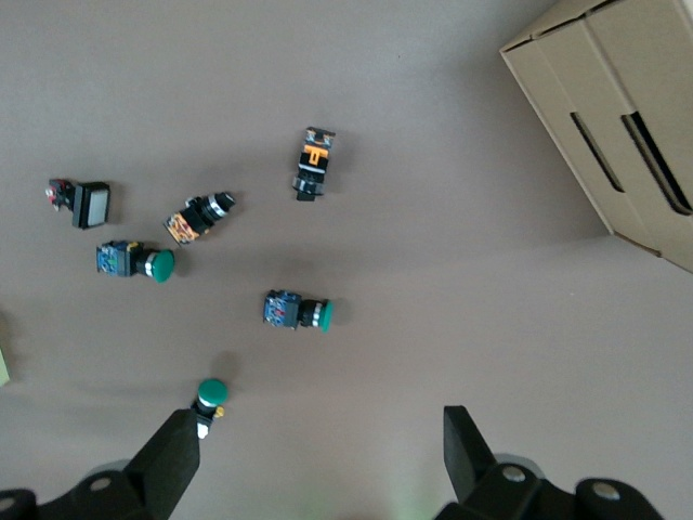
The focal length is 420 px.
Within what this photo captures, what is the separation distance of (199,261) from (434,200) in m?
0.285

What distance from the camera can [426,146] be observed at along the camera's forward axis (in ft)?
1.472

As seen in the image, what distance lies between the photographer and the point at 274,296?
1.627ft

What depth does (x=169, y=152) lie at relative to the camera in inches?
18.13

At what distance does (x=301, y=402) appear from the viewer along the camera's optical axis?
1.861 ft

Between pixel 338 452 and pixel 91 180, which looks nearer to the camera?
pixel 91 180

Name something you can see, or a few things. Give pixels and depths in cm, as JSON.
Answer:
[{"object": "green-capped push buttons", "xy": [297, 310], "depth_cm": 49.3}]

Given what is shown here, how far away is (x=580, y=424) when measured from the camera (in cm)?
56.2

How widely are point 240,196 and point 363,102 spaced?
0.170 m

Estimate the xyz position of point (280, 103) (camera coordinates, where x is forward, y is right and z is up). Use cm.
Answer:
(43.9, -7.2, 16.6)

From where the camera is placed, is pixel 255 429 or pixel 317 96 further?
pixel 255 429

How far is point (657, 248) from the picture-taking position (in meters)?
0.386

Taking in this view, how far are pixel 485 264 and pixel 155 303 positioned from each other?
0.408m

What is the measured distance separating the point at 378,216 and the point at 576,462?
452 mm

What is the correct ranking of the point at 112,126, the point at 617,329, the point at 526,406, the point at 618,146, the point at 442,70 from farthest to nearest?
the point at 526,406
the point at 617,329
the point at 112,126
the point at 442,70
the point at 618,146

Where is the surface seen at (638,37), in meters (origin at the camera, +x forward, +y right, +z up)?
(0.228, 0.159, 0.123)

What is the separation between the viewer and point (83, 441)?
23.81 inches

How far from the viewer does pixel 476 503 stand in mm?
92
